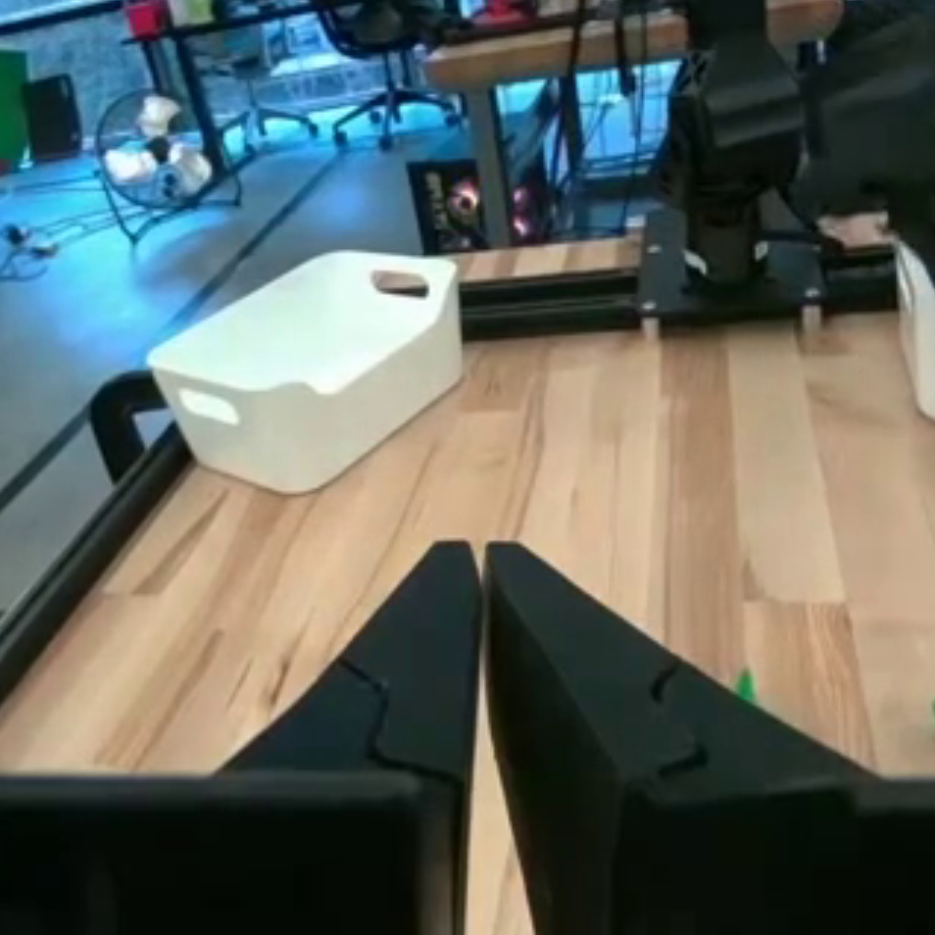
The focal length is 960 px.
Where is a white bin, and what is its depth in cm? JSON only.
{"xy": [307, 407], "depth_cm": 57.3}
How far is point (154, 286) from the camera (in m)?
3.71
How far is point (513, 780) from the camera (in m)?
0.09
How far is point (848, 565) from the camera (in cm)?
44.7
